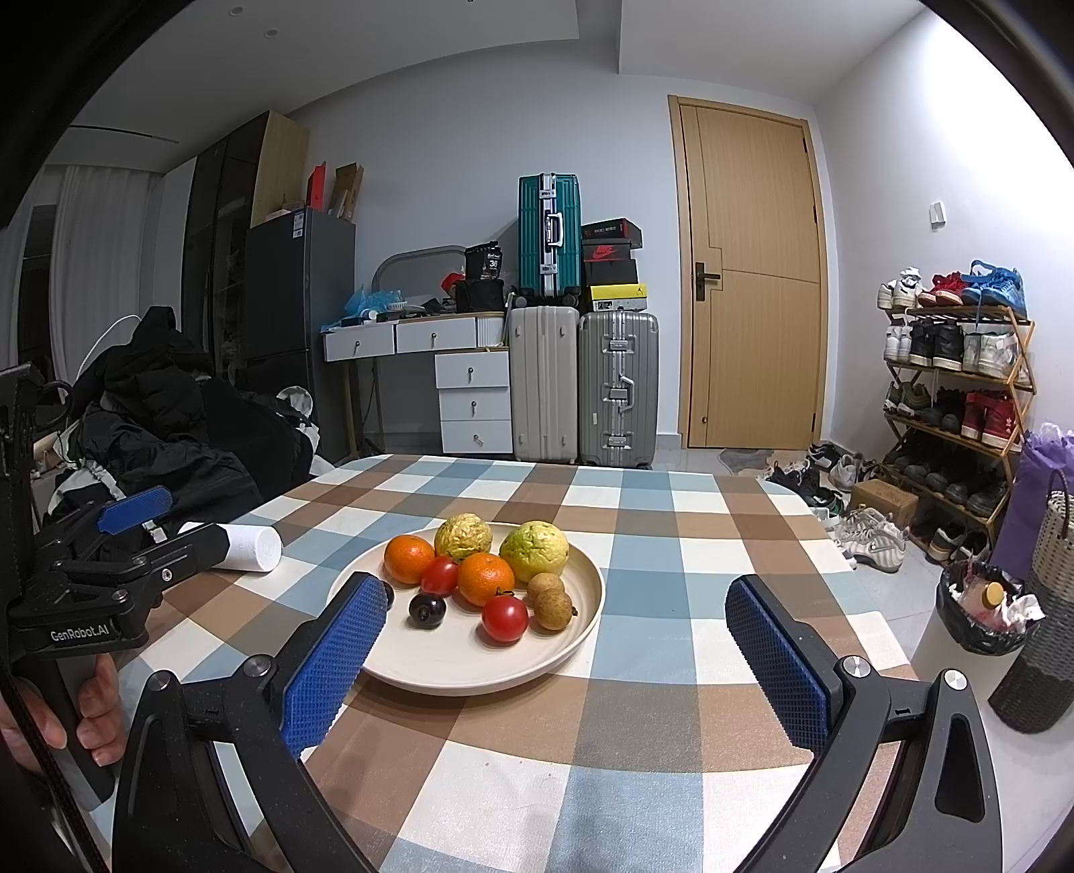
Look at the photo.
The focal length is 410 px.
Pick the item nearer the photo's left edge: the red tomato at <505, 616> or the white paper roll? Answer in JSON. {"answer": "the white paper roll"}
Measured horizontally, which is nearer the left border of the photo: the small brown fruit at <554, 610> or the white paper roll? Answer in JSON. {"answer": "the white paper roll"}
